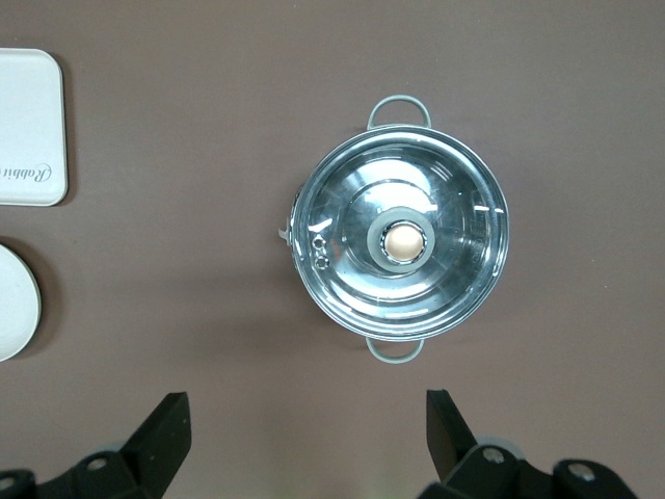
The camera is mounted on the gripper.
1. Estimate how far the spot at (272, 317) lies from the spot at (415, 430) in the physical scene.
11.0 inches
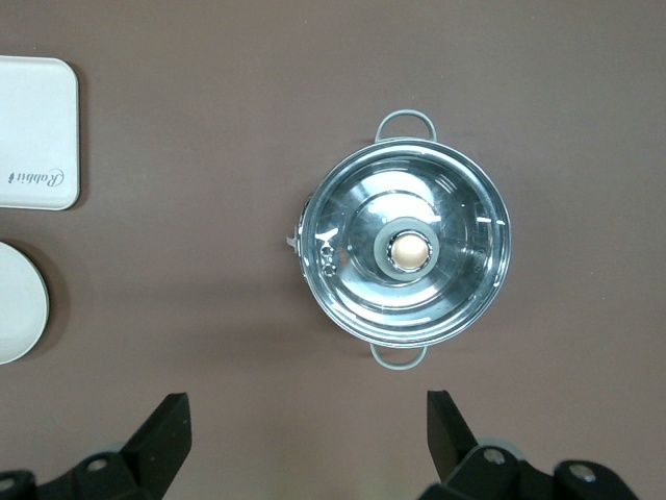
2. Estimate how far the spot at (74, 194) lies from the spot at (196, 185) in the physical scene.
7.4 inches
